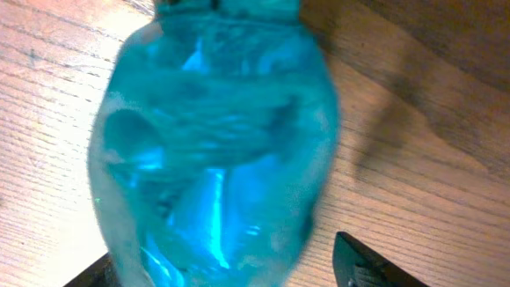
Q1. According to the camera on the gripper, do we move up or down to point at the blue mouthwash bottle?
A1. To point straight at the blue mouthwash bottle, the robot's hand shifts in its camera picture up.

